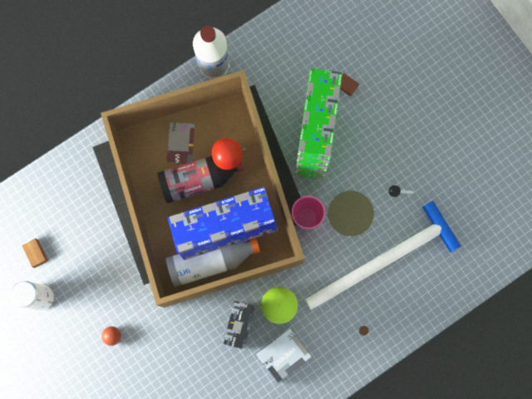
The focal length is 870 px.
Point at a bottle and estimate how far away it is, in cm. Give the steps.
Location: (211, 52)
Endpoints: (195, 55), (227, 48)
Apparent size = sqrt((227 - 195)^2 + (55 - 48)^2) = 33 px
Real size ≈ 6.5 cm
Depth = focal length * real size / apparent size = 870 * 6.5 / 33 = 171.4 cm
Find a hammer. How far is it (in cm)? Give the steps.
Location: (391, 256)
Endpoints: (310, 307), (447, 223)
Apparent size = sqrt((447 - 310)^2 + (307 - 223)^2) = 161 px
Real size ≈ 33.1 cm
Depth = focal length * real size / apparent size = 870 * 33.1 / 161 = 178.9 cm
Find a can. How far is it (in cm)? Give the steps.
Location: (32, 295)
Endpoints: (28, 308), (35, 283)
Apparent size = sqrt((35 - 28)^2 + (308 - 283)^2) = 26 px
Real size ≈ 5.0 cm
Depth = focal length * real size / apparent size = 870 * 5.0 / 26 = 167.3 cm
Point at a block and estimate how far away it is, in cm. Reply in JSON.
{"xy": [348, 85], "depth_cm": 185.3}
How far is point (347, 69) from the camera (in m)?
1.876
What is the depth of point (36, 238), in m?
1.805
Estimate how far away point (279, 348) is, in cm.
175.1
